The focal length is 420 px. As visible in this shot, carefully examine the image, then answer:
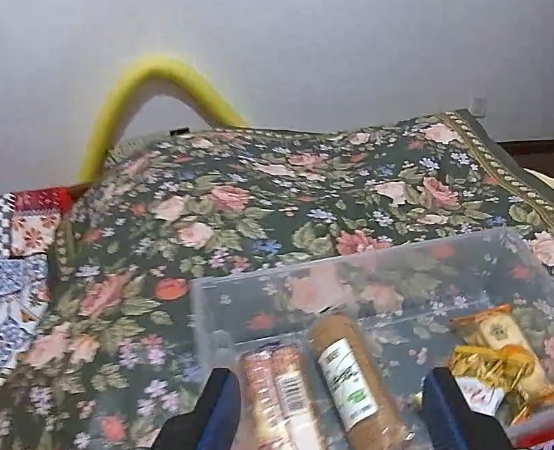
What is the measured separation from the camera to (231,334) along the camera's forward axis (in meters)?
0.320

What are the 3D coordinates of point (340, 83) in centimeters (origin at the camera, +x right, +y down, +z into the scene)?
(21.2, -50.7, 143.6)

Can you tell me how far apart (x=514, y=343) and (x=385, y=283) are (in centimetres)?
11.4

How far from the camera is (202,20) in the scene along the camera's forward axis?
3.929 feet

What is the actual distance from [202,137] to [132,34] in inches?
29.08

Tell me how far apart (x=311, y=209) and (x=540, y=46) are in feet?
5.620

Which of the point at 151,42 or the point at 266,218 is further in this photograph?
the point at 151,42

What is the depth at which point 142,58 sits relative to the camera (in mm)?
1214

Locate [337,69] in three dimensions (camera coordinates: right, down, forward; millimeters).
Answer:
(200, -550, 1402)

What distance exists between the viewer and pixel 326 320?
299 mm

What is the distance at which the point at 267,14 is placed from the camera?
1.231 metres

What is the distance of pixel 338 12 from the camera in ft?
4.183

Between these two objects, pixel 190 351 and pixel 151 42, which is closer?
pixel 190 351

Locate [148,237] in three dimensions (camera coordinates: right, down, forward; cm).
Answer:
(-13.9, 1.1, 44.0)

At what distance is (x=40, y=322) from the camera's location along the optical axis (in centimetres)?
38.5

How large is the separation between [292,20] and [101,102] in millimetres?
662

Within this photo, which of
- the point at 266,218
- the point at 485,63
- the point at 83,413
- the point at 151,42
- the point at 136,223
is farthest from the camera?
the point at 485,63

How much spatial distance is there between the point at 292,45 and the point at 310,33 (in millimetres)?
73

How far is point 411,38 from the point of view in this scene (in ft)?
4.528

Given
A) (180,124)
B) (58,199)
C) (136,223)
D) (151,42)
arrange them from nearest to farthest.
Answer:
(136,223)
(58,199)
(151,42)
(180,124)

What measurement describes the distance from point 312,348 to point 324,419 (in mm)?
62

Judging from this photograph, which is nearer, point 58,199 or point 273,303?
point 273,303

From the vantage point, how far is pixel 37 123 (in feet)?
3.995
